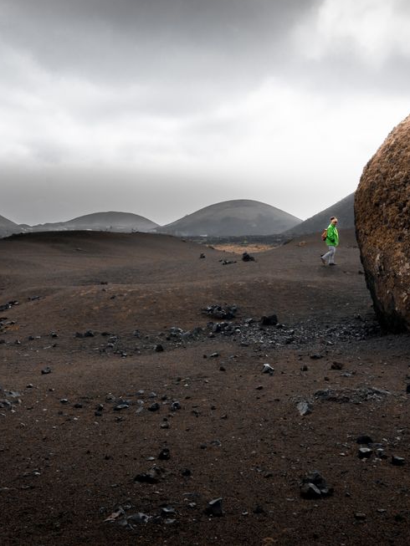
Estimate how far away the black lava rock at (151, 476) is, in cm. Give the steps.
Edges: (134, 481), (164, 469)
Actual size ~ 24.1 cm
Size in pixels = sqrt((164 - 134)**2 + (481 - 469)**2) = 32 px
Focal length ~ 520 px
Depth = focal length * actual size / size in pixels = 520 * 24.1 / 32 = 391.6 cm
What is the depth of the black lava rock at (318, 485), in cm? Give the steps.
Edges: (300, 490), (333, 490)
Actual size ~ 23.2 cm
Size in pixels = 333 - 300 = 33 px
Depth = focal length * actual size / size in pixels = 520 * 23.2 / 33 = 365.6 cm
